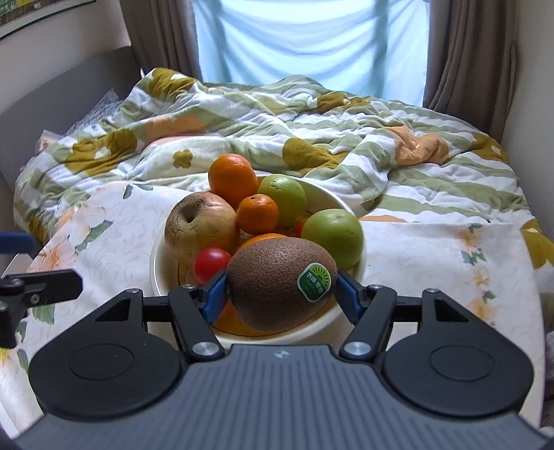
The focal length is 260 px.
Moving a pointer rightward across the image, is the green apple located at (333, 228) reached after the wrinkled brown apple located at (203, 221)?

yes

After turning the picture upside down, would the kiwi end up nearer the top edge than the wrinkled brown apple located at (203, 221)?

yes

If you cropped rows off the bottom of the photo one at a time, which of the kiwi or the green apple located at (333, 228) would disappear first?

the kiwi

